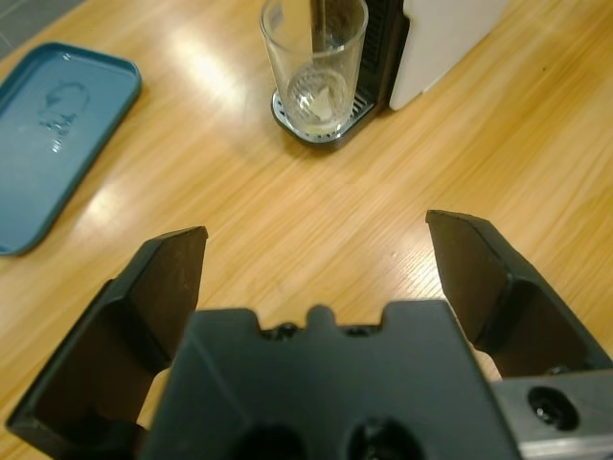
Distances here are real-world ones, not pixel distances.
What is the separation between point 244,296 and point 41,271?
0.194 m

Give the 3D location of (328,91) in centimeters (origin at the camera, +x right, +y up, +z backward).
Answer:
(1.1, 11.9, -21.5)

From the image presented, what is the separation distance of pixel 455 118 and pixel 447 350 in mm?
309

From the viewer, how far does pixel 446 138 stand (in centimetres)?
28.4

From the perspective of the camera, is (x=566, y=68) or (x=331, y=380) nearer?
(x=331, y=380)

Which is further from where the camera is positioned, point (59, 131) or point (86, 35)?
point (86, 35)

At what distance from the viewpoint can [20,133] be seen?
301 millimetres

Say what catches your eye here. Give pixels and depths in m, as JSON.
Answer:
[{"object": "flat teal tray", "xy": [53, 134], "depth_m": 0.299}]

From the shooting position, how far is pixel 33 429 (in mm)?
49

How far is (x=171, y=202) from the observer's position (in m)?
0.276

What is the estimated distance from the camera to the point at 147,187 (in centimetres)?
28.1

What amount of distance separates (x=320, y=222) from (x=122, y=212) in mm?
192

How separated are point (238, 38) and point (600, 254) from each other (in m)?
0.432

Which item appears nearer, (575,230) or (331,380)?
(331,380)

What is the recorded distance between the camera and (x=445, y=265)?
104 mm

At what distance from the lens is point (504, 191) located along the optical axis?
0.873ft

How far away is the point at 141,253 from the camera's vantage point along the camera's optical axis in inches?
3.39

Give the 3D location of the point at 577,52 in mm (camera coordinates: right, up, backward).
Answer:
(301, 223, -309)
